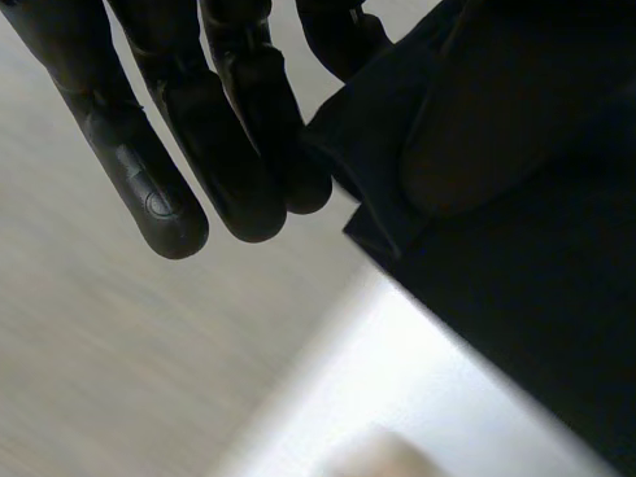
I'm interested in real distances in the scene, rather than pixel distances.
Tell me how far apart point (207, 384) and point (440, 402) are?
12.82 inches

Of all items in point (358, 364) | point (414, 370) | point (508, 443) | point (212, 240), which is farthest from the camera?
point (212, 240)

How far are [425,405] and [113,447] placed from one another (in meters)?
0.387

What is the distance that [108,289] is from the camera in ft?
1.803

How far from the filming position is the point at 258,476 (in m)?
0.492

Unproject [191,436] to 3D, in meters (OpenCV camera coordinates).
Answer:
(-0.148, 0.232, 0.585)

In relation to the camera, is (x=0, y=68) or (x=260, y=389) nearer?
(x=0, y=68)

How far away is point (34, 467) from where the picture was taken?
539 millimetres

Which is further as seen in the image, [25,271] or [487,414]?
[25,271]

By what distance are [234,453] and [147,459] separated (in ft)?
0.327

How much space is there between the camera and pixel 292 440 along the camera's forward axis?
485 millimetres

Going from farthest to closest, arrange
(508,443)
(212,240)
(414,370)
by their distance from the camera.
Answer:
(212,240) > (414,370) > (508,443)

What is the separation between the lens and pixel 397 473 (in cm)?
29.7

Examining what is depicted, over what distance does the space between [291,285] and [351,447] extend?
0.243 metres

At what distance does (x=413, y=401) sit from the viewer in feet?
1.221

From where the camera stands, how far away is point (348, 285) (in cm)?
62.7

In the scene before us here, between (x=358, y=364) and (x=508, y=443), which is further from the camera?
(x=358, y=364)

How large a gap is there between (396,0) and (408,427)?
0.498 meters

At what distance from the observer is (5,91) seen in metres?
0.510

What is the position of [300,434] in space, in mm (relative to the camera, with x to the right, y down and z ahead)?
(-17, 187, 478)

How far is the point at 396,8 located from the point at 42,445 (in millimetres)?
648

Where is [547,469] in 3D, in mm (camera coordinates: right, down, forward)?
(114, 115, 252)

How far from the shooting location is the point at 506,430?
28.7 cm
